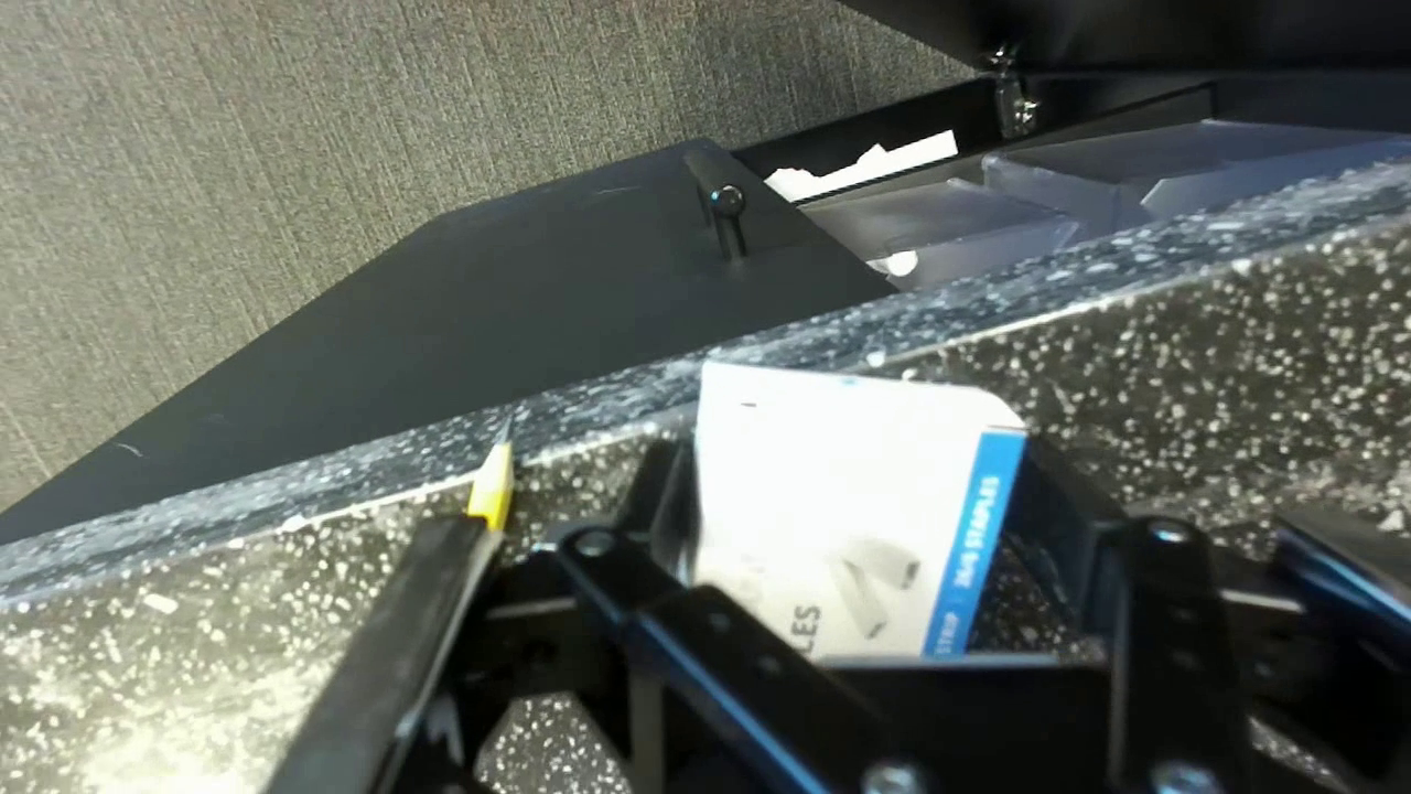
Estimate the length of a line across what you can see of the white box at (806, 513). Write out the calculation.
True span ≈ 5.7 cm
Endpoints: (699, 503), (1000, 531)
Apparent span = √((1000 - 699)² + (531 - 503)²) = 302 px
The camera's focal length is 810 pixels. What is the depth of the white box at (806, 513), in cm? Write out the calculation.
Distance = focal length · true span / apparent span = 810 · 5.7 / 302 = 15.3 cm
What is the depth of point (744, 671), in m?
0.086
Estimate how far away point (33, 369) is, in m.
1.062
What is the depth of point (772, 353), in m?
0.173
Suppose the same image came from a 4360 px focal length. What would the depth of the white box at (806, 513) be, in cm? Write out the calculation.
Distance = focal length · true span / apparent span = 4360 · 5.7 / 302 = 82.3 cm
